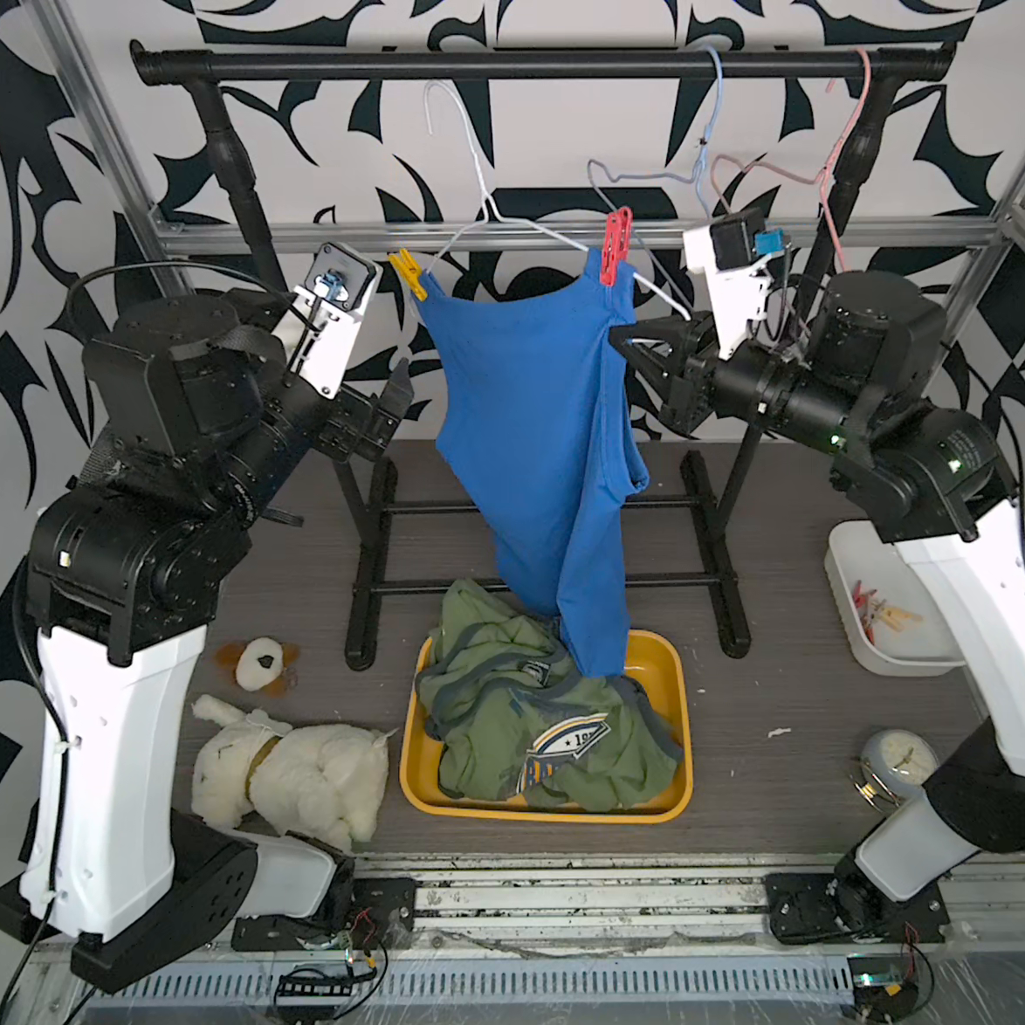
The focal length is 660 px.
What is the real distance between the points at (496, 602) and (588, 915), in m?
0.391
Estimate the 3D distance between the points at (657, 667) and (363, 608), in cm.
43.3
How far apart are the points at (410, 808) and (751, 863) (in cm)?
42.0
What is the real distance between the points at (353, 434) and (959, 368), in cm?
100.6
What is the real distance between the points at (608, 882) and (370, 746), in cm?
32.7
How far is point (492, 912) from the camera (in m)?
0.766
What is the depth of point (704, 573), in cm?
106.4
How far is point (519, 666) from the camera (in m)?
0.825
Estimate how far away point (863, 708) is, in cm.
94.6
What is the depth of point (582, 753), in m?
0.783
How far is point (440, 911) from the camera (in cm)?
76.7
